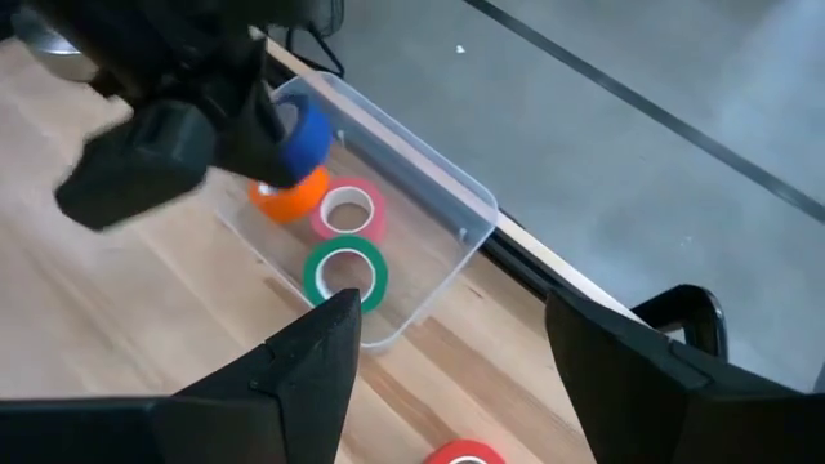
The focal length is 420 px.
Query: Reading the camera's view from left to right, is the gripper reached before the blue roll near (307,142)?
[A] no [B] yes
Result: [A]
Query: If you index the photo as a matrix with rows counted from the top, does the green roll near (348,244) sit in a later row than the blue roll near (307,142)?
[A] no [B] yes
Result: [B]
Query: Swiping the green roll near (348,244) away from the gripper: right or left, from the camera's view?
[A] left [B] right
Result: [A]
